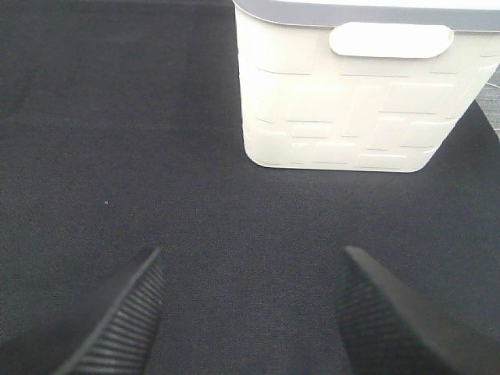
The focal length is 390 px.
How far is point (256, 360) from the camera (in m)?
0.32
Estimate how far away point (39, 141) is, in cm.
46.2
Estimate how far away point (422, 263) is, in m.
0.38
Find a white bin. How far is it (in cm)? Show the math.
Position in the image: (344, 93)
Edge pixels: (240, 86), (483, 86)
Size in pixels = 483 - 240 = 243 px
Actual size ≈ 21.0 cm
Depth = focal length · actual size / size in pixels = 390 · 21.0 / 243 = 33.7 cm
